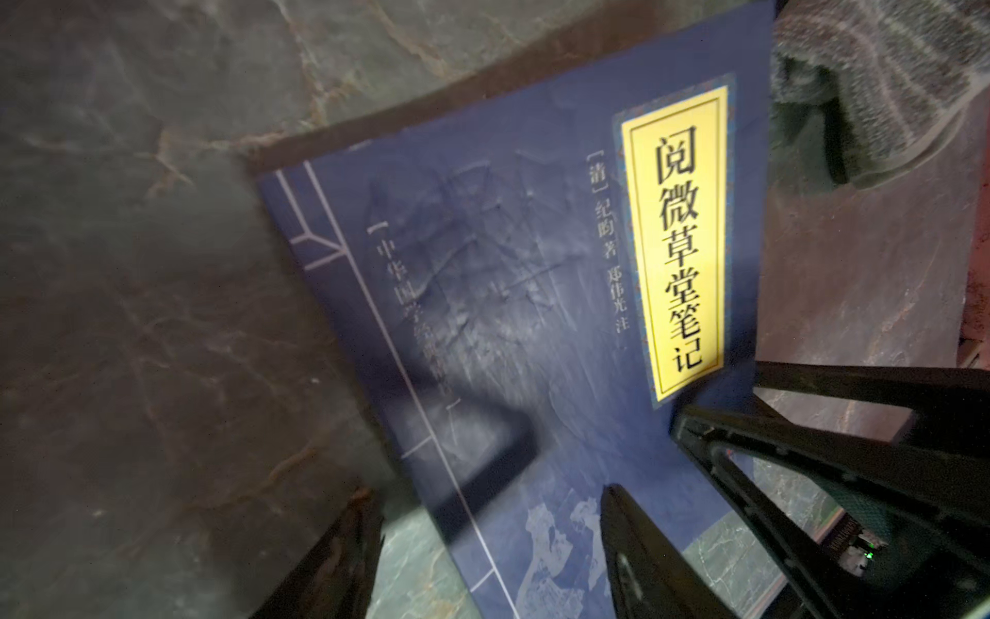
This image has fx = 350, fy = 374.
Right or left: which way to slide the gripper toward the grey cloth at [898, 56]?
right

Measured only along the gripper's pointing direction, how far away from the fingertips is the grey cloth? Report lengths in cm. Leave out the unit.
9.3

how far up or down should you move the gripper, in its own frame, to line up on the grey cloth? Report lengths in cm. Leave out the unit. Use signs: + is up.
10.8

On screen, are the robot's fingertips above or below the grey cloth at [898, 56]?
below

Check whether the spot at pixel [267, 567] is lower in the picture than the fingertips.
yes

